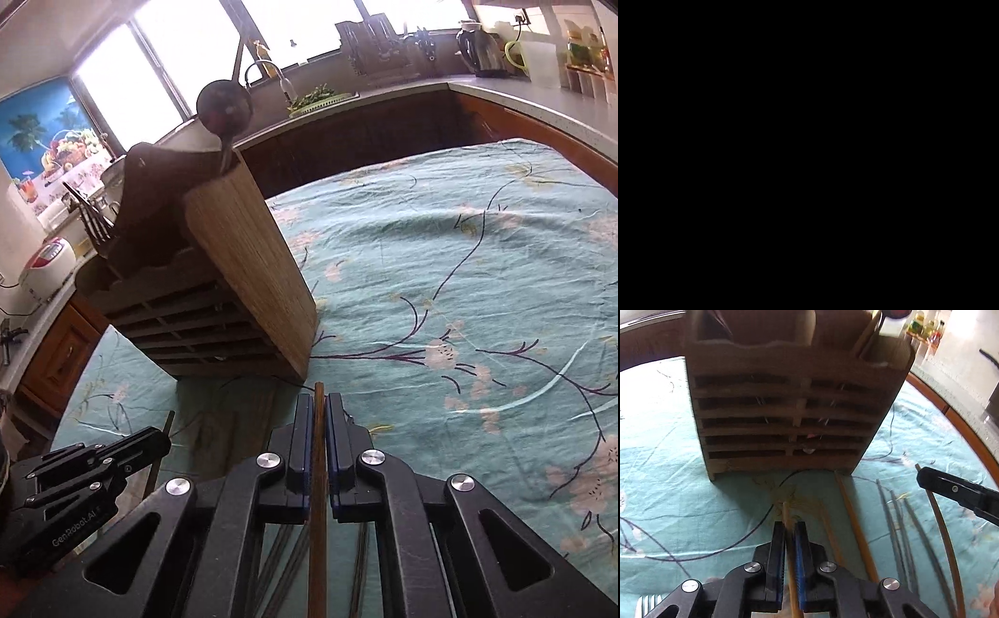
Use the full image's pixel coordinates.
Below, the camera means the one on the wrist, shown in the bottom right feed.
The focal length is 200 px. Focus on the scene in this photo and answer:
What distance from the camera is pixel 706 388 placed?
0.348 ft

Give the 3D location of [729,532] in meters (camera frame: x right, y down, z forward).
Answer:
(-0.061, 0.052, 0.144)

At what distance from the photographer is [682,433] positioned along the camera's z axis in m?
0.198

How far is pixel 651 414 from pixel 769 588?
10.32 inches

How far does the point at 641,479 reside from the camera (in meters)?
0.149

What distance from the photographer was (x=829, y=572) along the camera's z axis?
0.247ft

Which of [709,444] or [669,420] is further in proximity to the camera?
[669,420]

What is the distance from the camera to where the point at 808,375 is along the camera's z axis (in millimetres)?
118

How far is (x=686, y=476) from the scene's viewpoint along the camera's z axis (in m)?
0.165

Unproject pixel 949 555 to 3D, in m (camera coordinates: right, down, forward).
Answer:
(0.161, 0.097, 0.176)

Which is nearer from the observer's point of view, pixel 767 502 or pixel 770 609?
pixel 770 609

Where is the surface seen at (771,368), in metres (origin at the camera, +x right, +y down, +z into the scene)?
(-0.020, -0.055, 0.109)

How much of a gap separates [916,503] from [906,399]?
0.978 ft

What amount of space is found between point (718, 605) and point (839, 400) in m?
0.137

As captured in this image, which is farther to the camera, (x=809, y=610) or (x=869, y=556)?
(x=869, y=556)

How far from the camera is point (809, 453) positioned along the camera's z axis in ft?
0.587

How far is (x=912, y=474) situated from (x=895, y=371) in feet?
0.522

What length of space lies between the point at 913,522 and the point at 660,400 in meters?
0.358

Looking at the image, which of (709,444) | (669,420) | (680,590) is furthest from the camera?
(669,420)

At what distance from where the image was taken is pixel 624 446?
166mm

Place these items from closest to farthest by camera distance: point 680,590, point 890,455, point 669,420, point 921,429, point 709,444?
point 680,590
point 709,444
point 669,420
point 890,455
point 921,429

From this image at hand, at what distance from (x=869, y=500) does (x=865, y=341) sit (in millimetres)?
148

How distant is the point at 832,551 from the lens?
6.10 inches
